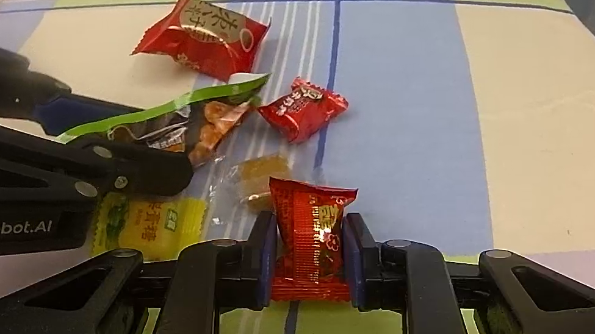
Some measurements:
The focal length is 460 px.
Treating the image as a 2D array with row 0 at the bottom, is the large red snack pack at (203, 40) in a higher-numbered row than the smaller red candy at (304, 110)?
yes

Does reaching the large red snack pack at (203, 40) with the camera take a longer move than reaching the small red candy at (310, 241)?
yes

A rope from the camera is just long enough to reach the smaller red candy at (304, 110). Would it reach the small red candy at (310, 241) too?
yes

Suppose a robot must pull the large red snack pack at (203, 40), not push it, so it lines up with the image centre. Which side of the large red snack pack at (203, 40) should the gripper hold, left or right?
right

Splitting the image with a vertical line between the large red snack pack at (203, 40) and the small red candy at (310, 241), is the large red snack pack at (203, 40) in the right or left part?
left

